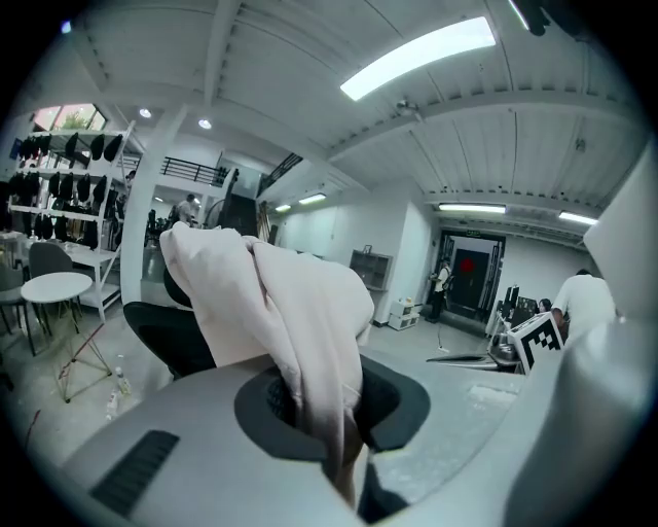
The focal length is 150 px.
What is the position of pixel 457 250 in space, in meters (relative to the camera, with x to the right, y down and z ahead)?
(5.690, -0.578, 5.758)

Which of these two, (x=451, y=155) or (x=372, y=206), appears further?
(x=372, y=206)

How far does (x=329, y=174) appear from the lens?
3262 millimetres

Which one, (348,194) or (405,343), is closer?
(405,343)

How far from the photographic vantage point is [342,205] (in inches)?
151.26

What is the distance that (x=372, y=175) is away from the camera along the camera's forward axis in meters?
2.894

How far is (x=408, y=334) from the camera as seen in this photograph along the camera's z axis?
259.1cm

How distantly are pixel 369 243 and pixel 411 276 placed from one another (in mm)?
1207

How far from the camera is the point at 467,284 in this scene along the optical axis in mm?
5324

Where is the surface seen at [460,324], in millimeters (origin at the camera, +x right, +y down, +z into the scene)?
(3678, 1723, 3431)

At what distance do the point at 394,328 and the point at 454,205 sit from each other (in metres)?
2.711

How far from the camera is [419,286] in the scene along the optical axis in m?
3.692

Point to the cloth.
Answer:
(277,308)

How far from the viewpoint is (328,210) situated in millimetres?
4265

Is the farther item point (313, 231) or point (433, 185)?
point (313, 231)

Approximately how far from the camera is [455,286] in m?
5.677

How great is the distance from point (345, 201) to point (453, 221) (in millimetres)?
3256

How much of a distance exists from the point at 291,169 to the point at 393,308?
417.0 centimetres
